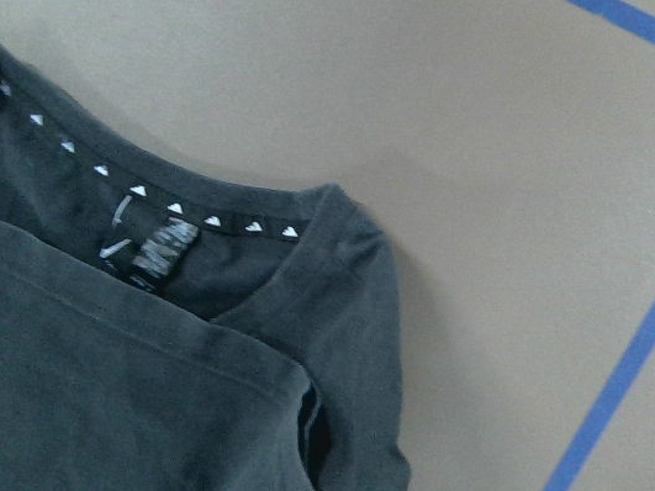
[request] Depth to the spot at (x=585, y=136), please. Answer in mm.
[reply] 255 mm
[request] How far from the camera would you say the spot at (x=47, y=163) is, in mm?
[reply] 271 mm
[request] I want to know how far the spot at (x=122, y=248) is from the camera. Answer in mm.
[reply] 269 mm
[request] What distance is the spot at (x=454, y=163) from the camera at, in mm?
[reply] 260 mm
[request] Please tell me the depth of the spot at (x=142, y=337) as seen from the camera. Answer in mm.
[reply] 266 mm
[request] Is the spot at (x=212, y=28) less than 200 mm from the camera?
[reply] no
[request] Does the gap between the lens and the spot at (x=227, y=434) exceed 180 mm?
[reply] yes
